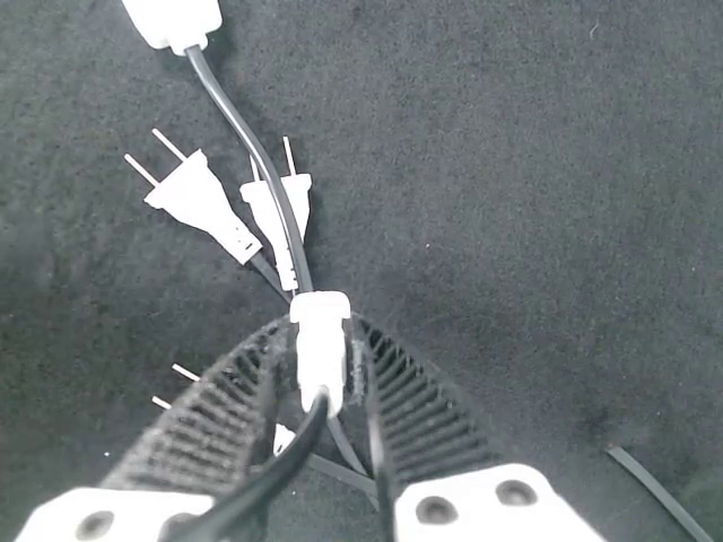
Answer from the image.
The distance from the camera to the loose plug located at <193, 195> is 17.1 centimeters.
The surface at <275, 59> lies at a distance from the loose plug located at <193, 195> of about 5.8 centimeters.
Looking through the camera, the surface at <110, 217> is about 17.7 centimeters away.
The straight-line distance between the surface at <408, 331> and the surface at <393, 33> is 11.0 centimeters.
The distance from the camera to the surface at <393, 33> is 19.0 centimeters.
